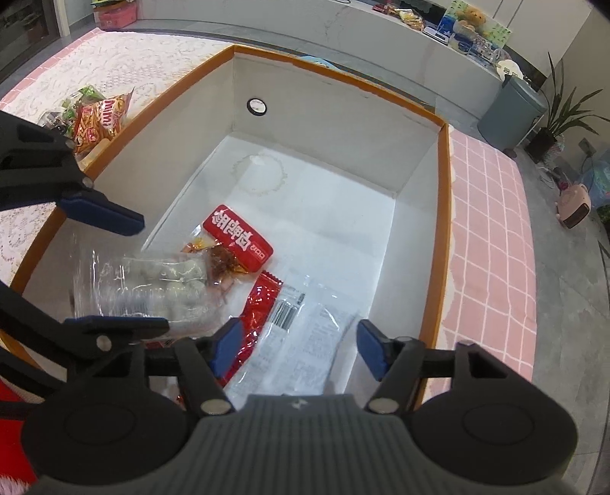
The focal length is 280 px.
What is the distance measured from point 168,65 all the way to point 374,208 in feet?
1.387

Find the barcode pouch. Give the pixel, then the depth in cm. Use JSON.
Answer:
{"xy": [305, 343], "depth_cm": 22.4}

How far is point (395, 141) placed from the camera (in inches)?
9.87

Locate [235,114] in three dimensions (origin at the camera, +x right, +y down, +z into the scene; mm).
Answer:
(-74, -159, 286)

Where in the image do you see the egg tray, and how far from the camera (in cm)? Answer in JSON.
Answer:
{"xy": [153, 286], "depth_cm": 18.1}

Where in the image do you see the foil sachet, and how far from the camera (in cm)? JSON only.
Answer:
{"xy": [259, 312], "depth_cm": 21.9}

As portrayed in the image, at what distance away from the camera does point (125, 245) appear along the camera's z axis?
0.656 ft

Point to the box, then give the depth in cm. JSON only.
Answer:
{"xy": [442, 198], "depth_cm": 17.9}

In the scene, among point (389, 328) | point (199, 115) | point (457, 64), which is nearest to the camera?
point (389, 328)

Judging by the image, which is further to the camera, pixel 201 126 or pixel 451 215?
pixel 201 126

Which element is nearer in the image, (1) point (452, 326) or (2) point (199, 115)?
(2) point (199, 115)

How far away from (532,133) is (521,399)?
198.3 centimetres

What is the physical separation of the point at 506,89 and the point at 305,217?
4.835ft

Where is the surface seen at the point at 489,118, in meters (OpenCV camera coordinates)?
(1.001, -0.736, 1.154)

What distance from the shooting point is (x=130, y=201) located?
0.614ft

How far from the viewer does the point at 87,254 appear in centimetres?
15.2

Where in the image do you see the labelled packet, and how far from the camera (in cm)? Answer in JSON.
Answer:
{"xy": [238, 238], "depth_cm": 23.8}

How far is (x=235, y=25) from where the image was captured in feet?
4.350

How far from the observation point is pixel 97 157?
132mm

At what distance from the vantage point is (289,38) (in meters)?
1.322

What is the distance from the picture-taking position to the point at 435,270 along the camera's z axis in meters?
0.156

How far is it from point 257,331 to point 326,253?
0.095 metres
